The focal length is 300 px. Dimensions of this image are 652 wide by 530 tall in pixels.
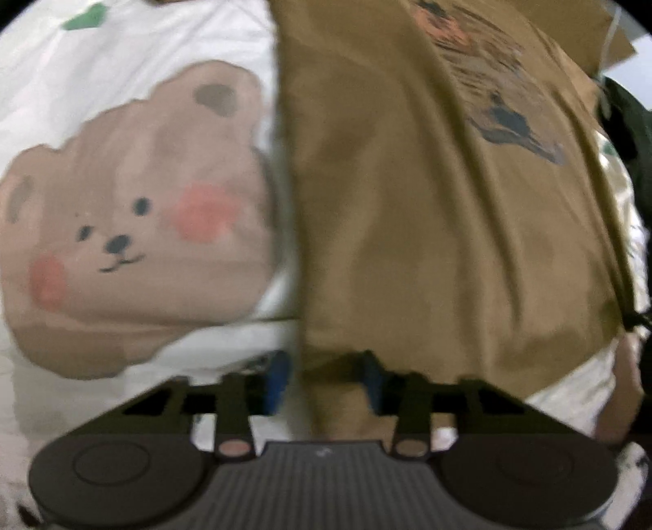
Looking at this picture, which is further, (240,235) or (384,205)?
(384,205)

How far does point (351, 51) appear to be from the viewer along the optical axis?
0.19 metres

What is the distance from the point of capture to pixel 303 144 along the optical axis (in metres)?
0.17

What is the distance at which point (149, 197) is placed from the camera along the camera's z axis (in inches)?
5.66

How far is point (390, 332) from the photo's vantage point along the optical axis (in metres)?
0.18

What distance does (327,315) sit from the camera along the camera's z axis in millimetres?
170

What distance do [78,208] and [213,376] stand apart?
127 mm

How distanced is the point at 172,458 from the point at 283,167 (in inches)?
6.37

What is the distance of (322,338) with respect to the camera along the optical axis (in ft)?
0.55

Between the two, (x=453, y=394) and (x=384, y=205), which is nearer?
(x=453, y=394)

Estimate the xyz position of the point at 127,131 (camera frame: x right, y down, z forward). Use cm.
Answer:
(-11.9, -9.4, 13.5)

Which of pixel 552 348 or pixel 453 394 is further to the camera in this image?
pixel 552 348

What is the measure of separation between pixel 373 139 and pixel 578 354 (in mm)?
315

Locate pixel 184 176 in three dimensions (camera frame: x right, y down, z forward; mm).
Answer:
(-81, -63, 151)

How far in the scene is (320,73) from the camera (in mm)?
180

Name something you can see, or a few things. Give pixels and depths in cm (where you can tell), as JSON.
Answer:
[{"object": "white bear-print bed sheet", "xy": [122, 53]}, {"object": "brown printed cotton T-shirt", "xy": [440, 228], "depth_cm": 19.9}]

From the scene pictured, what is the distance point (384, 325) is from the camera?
0.600 feet

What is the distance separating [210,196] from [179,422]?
0.13 m
